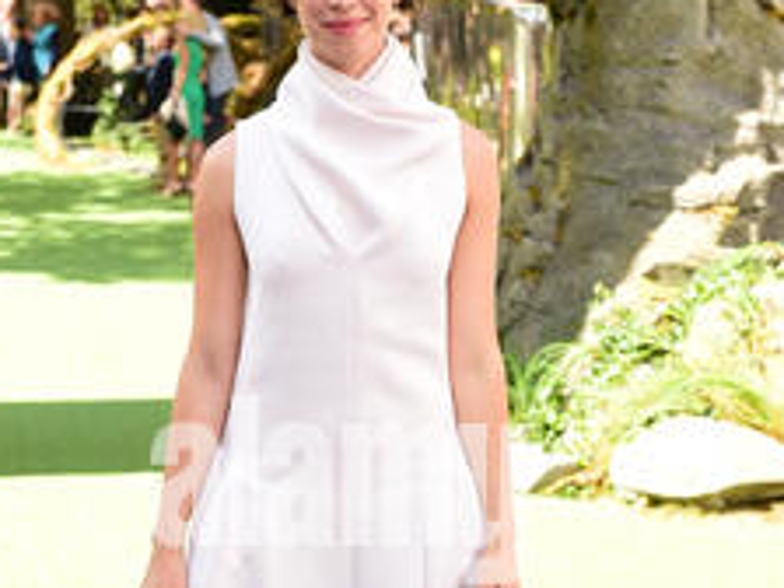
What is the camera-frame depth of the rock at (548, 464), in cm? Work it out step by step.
Edges: (511, 466), (577, 466)
Actual span across the line of sight ≈ 26.9 cm
Apparent span = 577 − 511 = 66 px
Focal length ≈ 2330 px
Distance from the camera = focal length × actual span ÷ apparent span = 2330 × 26.9 ÷ 66 = 949.7 cm
